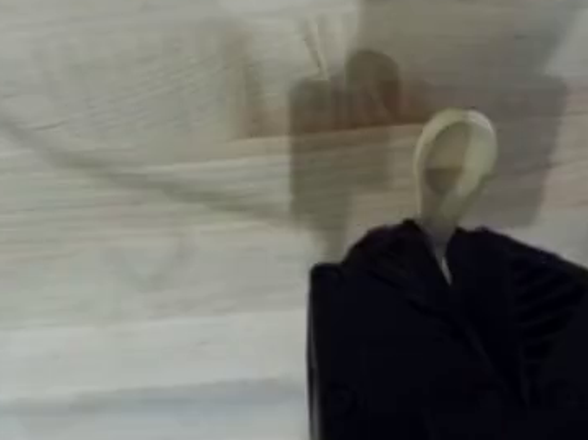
distance camera point <546, 84>
[metres]
=> 0.226 meters
Which one's nearer, point <126, 298> or point <208, 134>?
=> point <208, 134>
Between point <49, 360> and point <300, 184>, what's closest to the camera?
=> point <300, 184>
